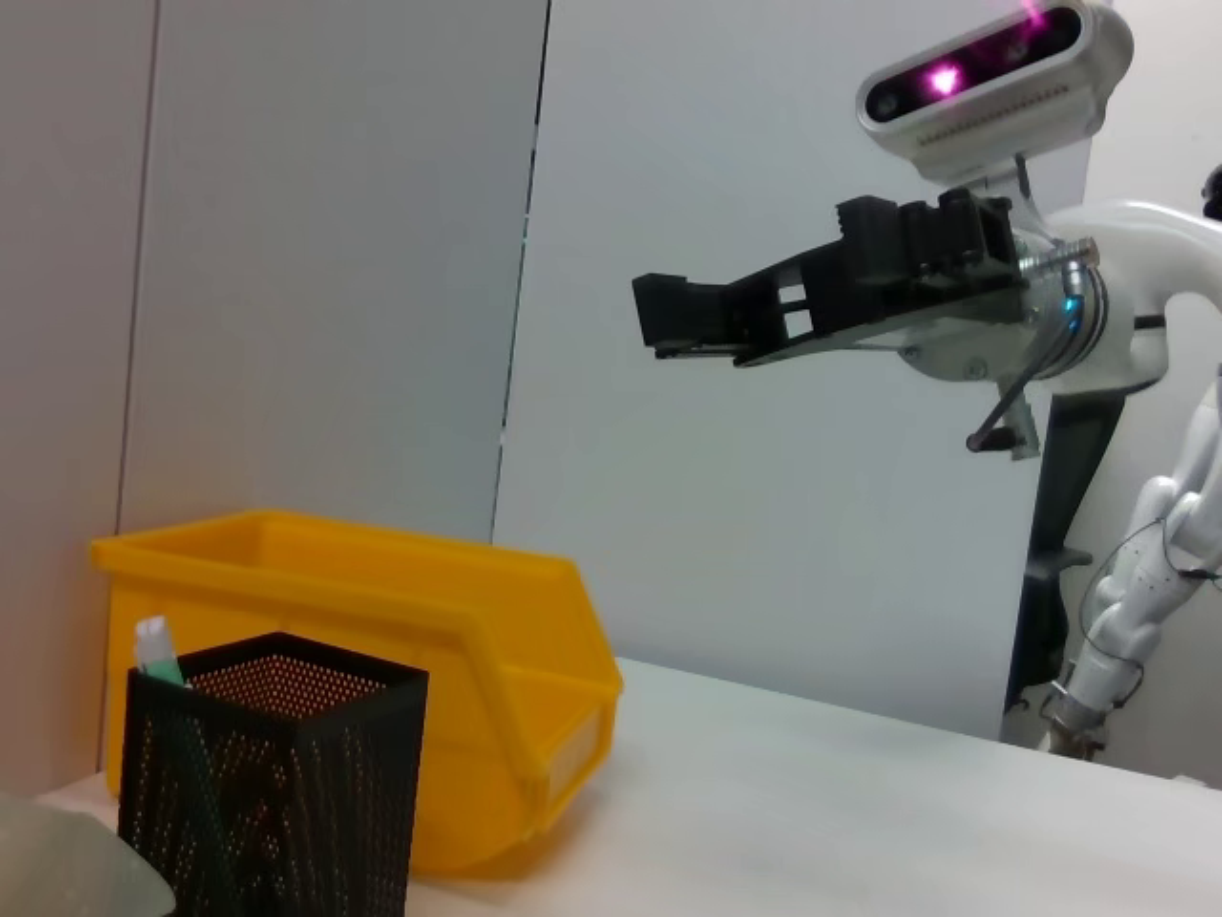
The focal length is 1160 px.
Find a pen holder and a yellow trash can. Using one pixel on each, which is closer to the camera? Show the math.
Pen holder: at (270, 772), depth ≈ 35.9 cm
Yellow trash can: at (510, 725), depth ≈ 47.4 cm
Depths: 35.9 < 47.4
Answer: pen holder
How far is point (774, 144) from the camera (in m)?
0.860
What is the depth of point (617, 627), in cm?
91.1
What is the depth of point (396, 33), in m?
0.717
